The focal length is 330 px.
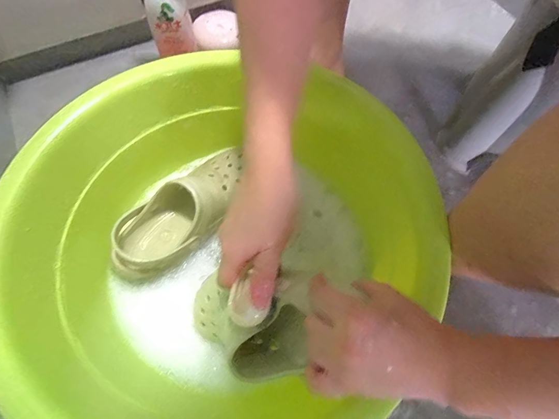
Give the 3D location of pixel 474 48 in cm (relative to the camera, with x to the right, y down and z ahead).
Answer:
(45.1, -37.2, 73.7)

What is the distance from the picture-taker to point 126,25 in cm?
69.3

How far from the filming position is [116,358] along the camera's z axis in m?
0.392

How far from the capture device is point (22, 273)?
35.3 centimetres

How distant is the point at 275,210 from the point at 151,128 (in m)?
0.274

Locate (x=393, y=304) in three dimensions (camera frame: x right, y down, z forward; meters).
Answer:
(0.089, 0.074, 0.252)

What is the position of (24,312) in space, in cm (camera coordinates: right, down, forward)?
(-24.6, 10.0, 34.0)

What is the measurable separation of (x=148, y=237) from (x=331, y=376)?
332 millimetres

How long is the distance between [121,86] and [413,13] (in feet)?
2.287

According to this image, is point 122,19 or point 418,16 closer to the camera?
point 122,19

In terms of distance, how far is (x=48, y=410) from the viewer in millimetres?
308

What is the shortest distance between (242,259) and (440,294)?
0.609 feet

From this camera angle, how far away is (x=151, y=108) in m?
0.460

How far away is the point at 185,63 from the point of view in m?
0.448

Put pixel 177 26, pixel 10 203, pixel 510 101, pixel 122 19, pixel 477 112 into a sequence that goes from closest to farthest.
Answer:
pixel 10 203
pixel 510 101
pixel 477 112
pixel 177 26
pixel 122 19

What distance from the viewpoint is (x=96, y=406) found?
33.1cm

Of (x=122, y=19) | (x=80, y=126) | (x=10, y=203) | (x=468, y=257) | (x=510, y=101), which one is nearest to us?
(x=468, y=257)

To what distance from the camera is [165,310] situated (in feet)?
1.651

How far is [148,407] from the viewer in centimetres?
34.5

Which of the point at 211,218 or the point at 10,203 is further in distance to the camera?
the point at 211,218

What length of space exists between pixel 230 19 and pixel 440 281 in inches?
27.01

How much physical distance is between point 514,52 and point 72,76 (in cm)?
80.4

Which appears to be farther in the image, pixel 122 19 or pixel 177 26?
pixel 122 19
